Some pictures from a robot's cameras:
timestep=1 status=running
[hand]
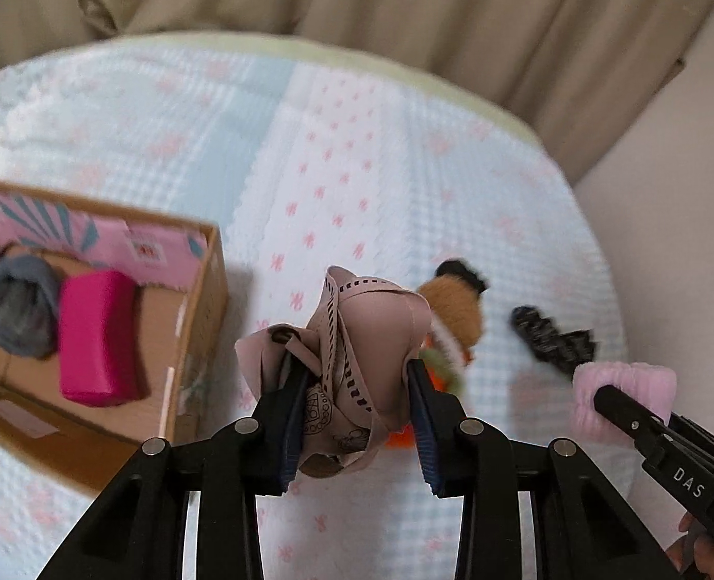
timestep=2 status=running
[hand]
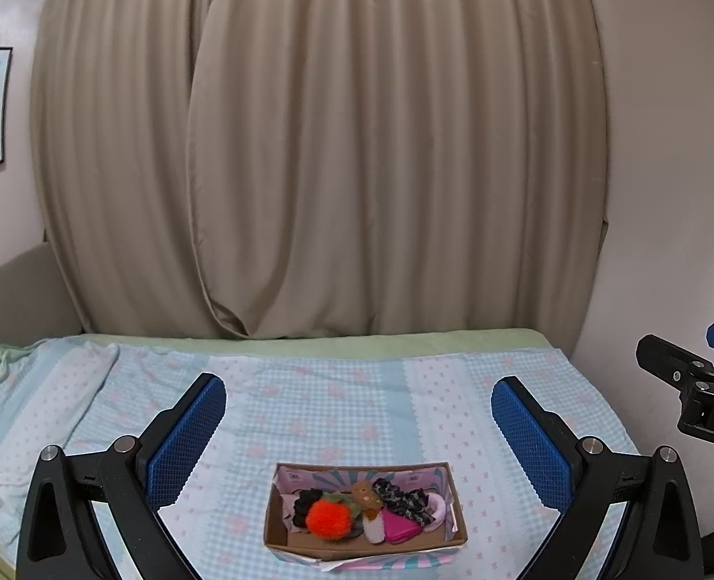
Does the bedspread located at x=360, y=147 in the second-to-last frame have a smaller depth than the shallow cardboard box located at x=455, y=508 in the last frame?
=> Yes.
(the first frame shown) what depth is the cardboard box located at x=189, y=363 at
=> 151 mm.
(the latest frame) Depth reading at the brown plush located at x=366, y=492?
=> 467 mm.
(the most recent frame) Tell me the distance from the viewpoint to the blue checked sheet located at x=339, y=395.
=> 822 mm.
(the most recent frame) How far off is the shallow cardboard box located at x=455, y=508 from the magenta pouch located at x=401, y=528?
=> 100 mm.
